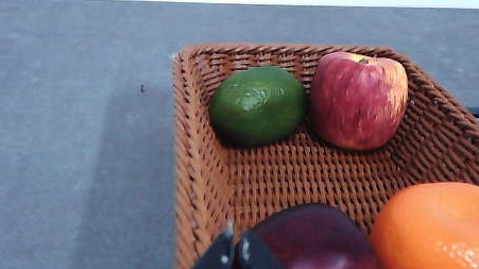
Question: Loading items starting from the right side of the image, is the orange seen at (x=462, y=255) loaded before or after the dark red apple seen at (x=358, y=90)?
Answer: before

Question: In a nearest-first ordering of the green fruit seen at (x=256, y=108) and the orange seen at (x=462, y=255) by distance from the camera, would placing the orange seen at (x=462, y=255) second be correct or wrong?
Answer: wrong

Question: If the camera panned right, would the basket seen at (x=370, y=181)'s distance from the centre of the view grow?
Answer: no

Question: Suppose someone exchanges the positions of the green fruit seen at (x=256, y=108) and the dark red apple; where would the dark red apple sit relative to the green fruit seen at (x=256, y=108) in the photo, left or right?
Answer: left

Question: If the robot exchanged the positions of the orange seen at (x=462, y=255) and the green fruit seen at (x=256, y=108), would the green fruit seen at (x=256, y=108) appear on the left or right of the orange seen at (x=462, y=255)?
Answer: right

